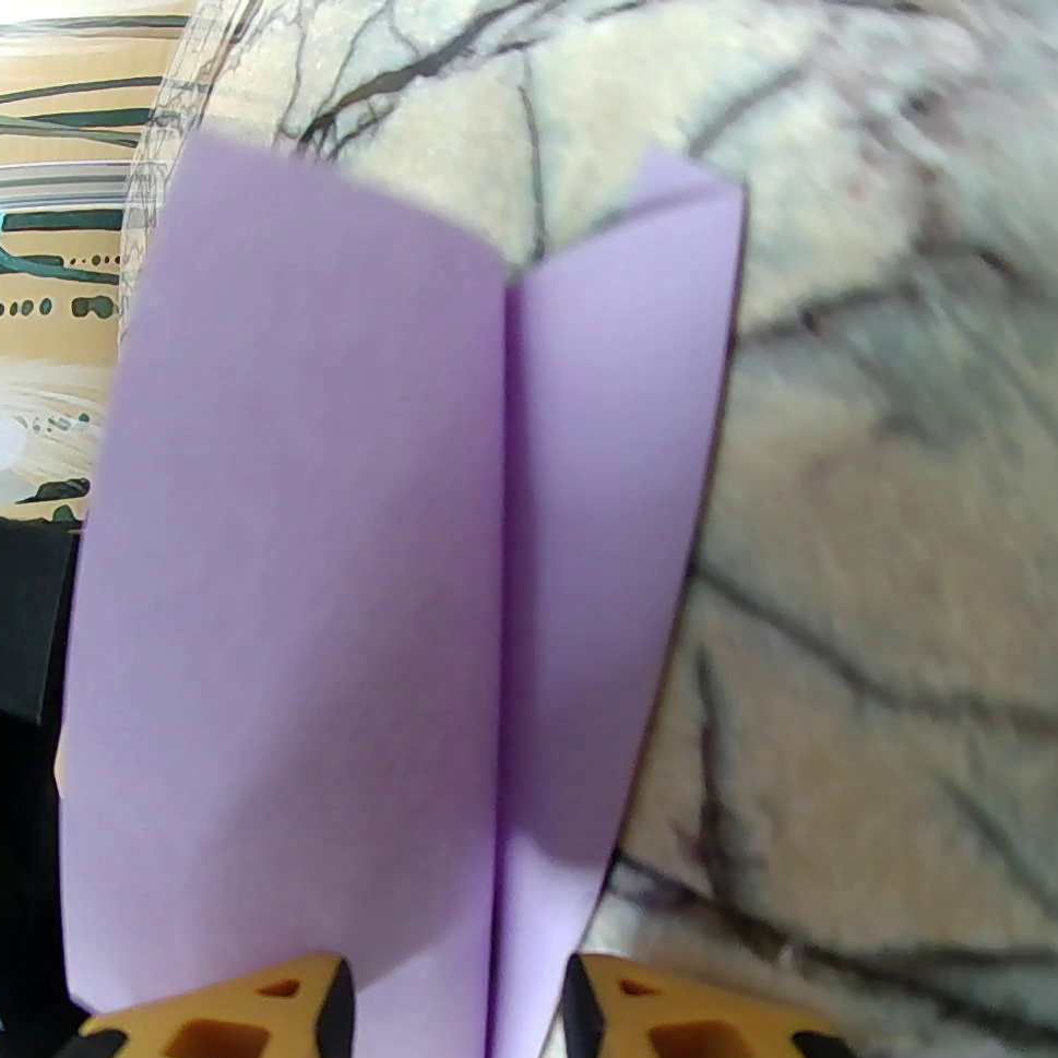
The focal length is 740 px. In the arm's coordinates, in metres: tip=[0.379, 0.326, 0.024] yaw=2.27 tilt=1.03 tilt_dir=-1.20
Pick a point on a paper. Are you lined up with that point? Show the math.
Paper: pixel (293, 657)
Where the gripper would land if lowered straight down: (590, 884)
Error right in the image: about -0.016 m
Error up in the image: about 0.038 m
Image right, in the arm's axes = (cos(yaw), sin(yaw)) = (cos(2.27), sin(2.27)) = (-0.644, 0.765)
Image up, in the arm's axes = (-sin(yaw), cos(yaw)) = (-0.765, -0.644)
Move = error right * image right + error up * image up = -0.016 * (-0.644, 0.765) + 0.038 * (-0.765, -0.644) = (-0.019, -0.037) m
Target = tip + move = (0.379, 0.326) + (-0.019, -0.037) = (0.360, 0.289) m
Length of the move = sqrt((-0.019)^2 + (-0.037)^2) = 0.042 m
Lined up (within 0.02 m)? 0.042 >= 0.02, so no
